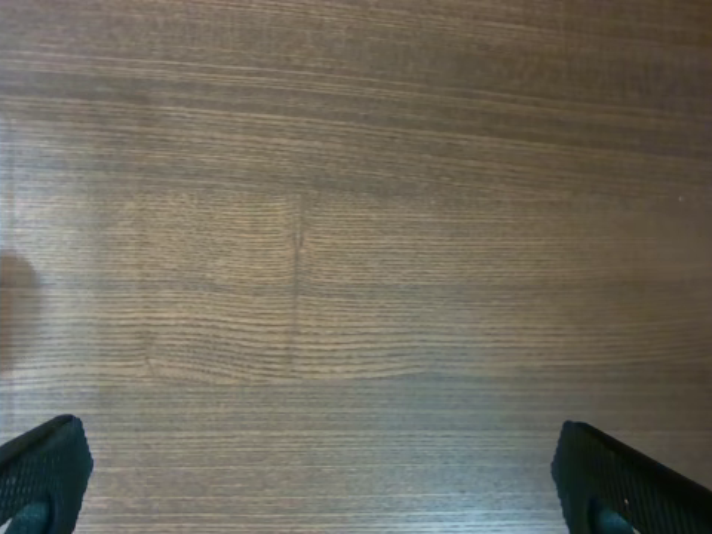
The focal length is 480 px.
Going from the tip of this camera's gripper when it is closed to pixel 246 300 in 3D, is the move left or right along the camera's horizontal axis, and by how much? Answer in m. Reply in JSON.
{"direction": "left", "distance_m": 0.051}

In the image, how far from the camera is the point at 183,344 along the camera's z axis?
0.243m

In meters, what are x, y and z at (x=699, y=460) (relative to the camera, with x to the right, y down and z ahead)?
(0.210, 0.119, 0.309)

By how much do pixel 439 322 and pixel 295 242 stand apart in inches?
3.66

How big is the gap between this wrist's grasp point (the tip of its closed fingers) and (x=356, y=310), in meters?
0.172

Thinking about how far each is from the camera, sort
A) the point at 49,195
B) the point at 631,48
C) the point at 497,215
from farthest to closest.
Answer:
the point at 631,48, the point at 497,215, the point at 49,195

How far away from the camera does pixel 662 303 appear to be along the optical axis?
1.024 ft

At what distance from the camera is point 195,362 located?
24.3cm

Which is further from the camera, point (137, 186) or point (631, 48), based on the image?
point (631, 48)

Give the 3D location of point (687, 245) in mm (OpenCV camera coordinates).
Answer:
(210, -14, 320)

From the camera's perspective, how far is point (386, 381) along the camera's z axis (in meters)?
0.267

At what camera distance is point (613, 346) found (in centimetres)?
30.2

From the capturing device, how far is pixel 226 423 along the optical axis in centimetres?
24.5

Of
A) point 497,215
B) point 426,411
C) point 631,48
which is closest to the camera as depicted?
point 426,411

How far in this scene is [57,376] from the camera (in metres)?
0.227

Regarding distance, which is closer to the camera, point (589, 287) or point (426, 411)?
point (426, 411)

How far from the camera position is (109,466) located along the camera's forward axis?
0.753 ft

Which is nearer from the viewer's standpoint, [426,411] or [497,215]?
[426,411]

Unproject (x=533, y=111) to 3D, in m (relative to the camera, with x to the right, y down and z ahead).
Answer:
(0.108, -0.095, 0.302)

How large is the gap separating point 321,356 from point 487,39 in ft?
0.708

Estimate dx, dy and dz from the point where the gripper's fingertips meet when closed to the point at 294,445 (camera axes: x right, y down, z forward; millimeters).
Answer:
(-25, 60, 157)

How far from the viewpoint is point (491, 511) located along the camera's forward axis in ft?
0.902

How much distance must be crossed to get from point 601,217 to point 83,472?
306 millimetres

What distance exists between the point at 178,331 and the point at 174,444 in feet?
0.187

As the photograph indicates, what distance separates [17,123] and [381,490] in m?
0.271

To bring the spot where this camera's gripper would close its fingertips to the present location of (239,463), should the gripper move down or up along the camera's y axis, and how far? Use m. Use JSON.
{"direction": "down", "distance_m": 0.067}

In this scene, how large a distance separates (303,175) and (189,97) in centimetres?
7.5
